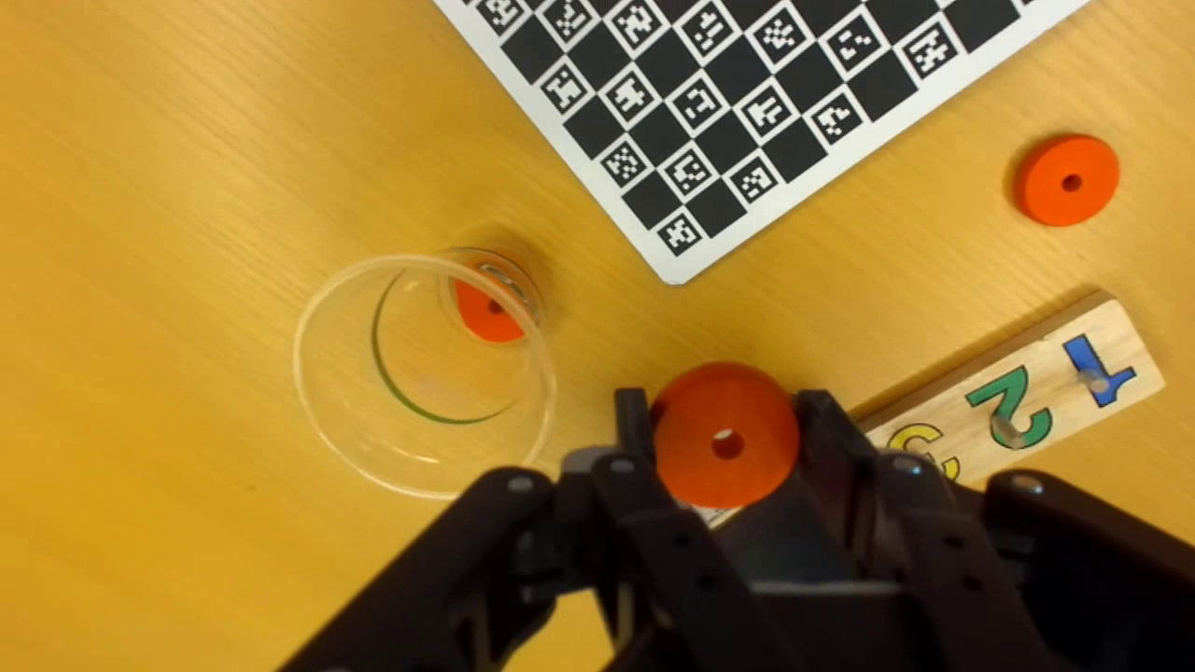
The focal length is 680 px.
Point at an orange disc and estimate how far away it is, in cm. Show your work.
Position in the image: (1068, 178)
Endpoints: (1068, 135), (1068, 225)
Span in the image = 225 - 135 = 90 px
Physical span: about 3.7 cm
Depth = focal length * physical span / span in the image = 680 * 3.7 / 90 = 28.0 cm
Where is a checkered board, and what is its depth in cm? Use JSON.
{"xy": [707, 104], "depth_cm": 28.4}
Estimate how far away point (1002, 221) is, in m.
0.299
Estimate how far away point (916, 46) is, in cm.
26.2
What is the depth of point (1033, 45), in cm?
27.1
